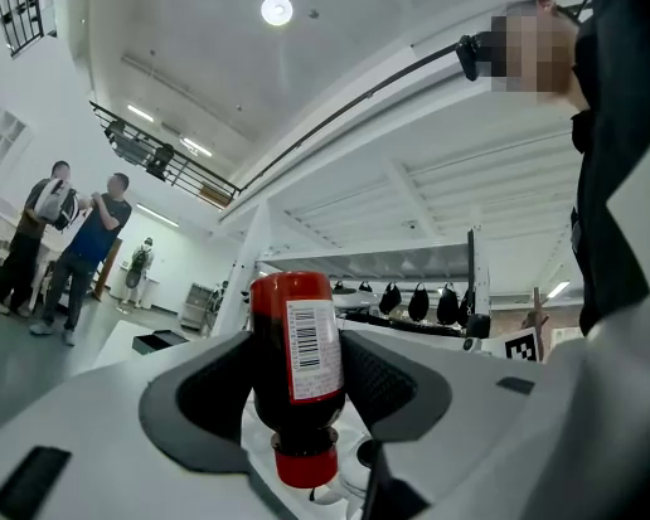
**Depth to pixel [209, 276], please. (in meters) Use a full sentence.**
Seen from the camera, pixel [209, 276] lies at a depth of 4.90 m.

**Report the depth value at pixel [435, 219]. (in meters) Use a full sentence.**
The distance between the camera and pixel [435, 219] comes out to 2.26 m.

**Need depth of pixel [398, 272] from the camera. (in meters) Use a full sentence.**
Pixel [398, 272] has a depth from the camera of 1.34 m.

**What's the spatial distance between pixel [398, 272] and pixel [342, 126] (meters)? Use a full sentence.**
Pixel [398, 272] and pixel [342, 126] are 1.26 m apart.

**pixel [392, 218] or pixel [233, 125] nearer to camera
Use a full sentence.**
Looking at pixel [392, 218] and pixel [233, 125], what sits nearer the lens is pixel [392, 218].

**How much distance separates the camera from pixel [124, 265] (meters)? Use a full sentence.**
The depth of pixel [124, 265] is 3.15 m.

**Is the gap between the camera and pixel [342, 126] smaller than 0.8 m? Answer yes or no.**
No

**Could you work out the distance between pixel [392, 218] and pixel [435, 219] (meters)? Use a full sentence.**
The distance from pixel [392, 218] to pixel [435, 219] is 0.55 m.

